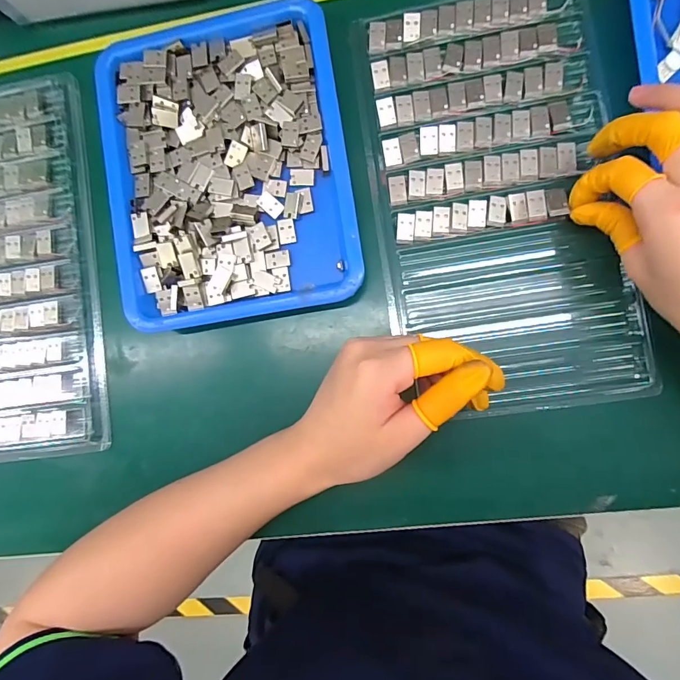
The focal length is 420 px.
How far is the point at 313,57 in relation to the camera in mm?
290

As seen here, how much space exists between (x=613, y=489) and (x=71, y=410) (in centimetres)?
39.1

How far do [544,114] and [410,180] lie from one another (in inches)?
3.94

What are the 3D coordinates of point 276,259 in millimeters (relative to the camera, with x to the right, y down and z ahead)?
(-46, -58, 304)

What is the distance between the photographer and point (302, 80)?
11.68 inches

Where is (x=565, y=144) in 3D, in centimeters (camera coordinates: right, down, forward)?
(15.2, -13.2, 27.9)

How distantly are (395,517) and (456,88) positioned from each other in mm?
307

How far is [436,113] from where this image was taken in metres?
0.292

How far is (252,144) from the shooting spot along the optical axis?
0.301 metres

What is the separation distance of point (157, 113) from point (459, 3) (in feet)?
0.747

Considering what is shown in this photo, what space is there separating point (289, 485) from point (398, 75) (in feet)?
0.942

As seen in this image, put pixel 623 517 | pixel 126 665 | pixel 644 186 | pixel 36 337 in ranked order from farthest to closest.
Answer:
1. pixel 623 517
2. pixel 36 337
3. pixel 126 665
4. pixel 644 186

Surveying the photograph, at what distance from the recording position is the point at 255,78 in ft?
0.981

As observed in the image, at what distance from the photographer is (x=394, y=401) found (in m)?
0.220

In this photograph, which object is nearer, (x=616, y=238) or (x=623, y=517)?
(x=616, y=238)

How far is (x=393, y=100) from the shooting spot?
0.963ft

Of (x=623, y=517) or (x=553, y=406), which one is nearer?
(x=553, y=406)

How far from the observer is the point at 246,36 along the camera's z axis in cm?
29.9

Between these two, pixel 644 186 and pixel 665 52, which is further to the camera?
pixel 665 52

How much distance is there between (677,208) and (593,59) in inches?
5.76

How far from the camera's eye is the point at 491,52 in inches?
11.29

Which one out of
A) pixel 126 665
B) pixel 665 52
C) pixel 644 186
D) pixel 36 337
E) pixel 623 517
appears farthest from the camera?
pixel 623 517

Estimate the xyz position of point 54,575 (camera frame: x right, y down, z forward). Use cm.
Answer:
(-18.3, 15.2, 27.5)
